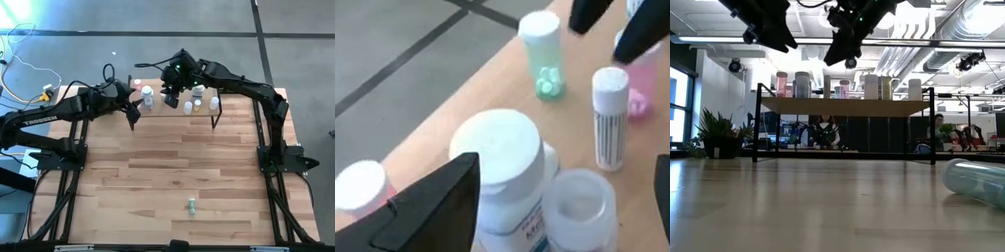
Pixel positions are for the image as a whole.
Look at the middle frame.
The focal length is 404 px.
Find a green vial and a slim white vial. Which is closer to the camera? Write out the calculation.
Green vial: at (542, 54), depth ≈ 26.7 cm
Slim white vial: at (609, 117), depth ≈ 20.9 cm
Depths: 20.9 < 26.7
Answer: slim white vial
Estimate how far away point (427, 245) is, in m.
0.068
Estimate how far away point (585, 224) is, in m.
0.172
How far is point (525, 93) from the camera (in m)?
0.302
